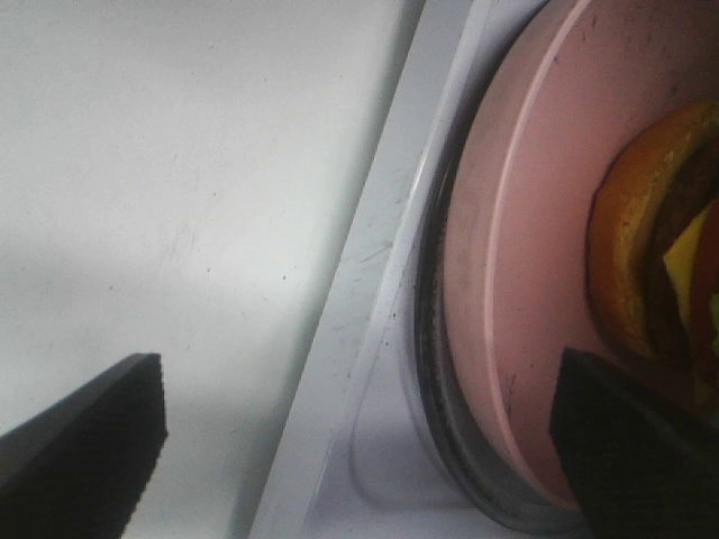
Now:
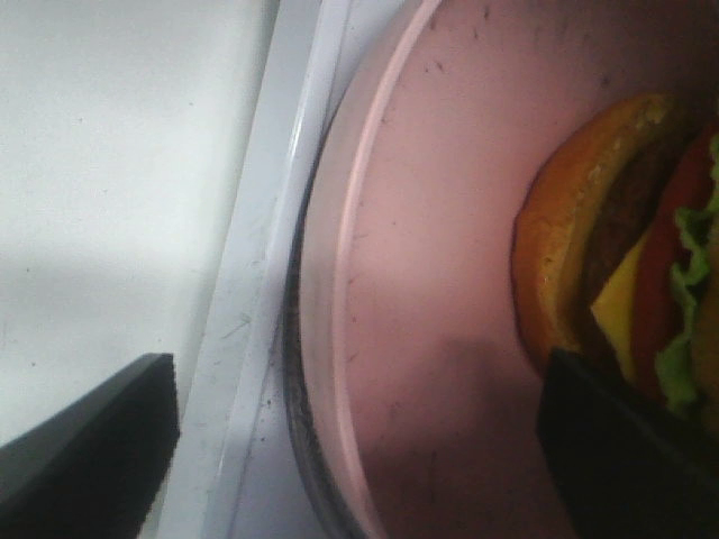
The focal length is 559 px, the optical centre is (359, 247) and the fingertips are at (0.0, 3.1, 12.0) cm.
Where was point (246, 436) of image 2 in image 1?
[379, 336]
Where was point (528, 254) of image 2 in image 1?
[607, 219]
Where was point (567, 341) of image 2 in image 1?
[633, 292]
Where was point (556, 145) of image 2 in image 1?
[633, 135]
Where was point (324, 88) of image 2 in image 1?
[465, 70]
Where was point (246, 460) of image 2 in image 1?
[375, 357]
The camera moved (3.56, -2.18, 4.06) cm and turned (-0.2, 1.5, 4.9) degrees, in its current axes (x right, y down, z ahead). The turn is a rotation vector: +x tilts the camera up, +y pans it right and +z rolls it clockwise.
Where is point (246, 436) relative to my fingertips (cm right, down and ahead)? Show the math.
Same point in image 1: (379, 336)
Lens distortion: small
Without the rotation = (379, 336) rotated by (0.2, -1.5, -4.9) degrees = (372, 333)
Shift in x = 372 − 246 = 126 px
Pixels from centre = 372 − 359 = 13 px
Depth = (focal length × move right − pixels from centre × move ahead) / shift = (559 × 3.56 − 13 × 4.06) / 126 = (1990.04 − 52.78) / 126 = 1937.26 / 126 = 15.4 cm
Right of the camera = (x − centre x) × depth / focal length = (246 − 359) × 15.4 / 559 = -3.1 cm
Down from the camera = (y − centre y) × depth / focal length = (436 − 247) × 15.4 / 559 = 5.2 cm
Offset = (right, down, depth) − fingertips = (-3.1, 5.2, 15.4) − (0.0, 3.1, 12.0) = (-3.1, 2.1, 3.4) cm
Between the fingers? no
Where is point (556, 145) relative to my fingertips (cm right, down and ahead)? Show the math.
Same point in image 1: (633, 135)
Lens distortion: small
Without the rotation = (633, 135) rotated by (0.2, -1.5, -4.9) degrees = (605, 112)
Shift in x = 605 − 556 = 49 px
Pixels from centre = 605 − 359 = 246 px
Depth = (focal length × move right − pixels from centre × move ahead) / shift = (559 × 3.56 − 246 × 4.06) / 49 = (1990.04 − 998.76) / 49 = 991.28 / 49 = 20.2 cm
Right of the camera = (x − centre x) × depth / focal length = (556 − 359) × 20.2 / 559 = 7.1 cm
Down from the camera = (y − centre y) × depth / focal length = (145 − 247) × 20.2 / 559 = -3.7 cm
Offset = (right, down, depth) − fingertips = (7.1, -3.7, 20.2) − (0.0, 3.1, 12.0) = (7.1, -6.8, 8.2) cm
Between the fingers? no
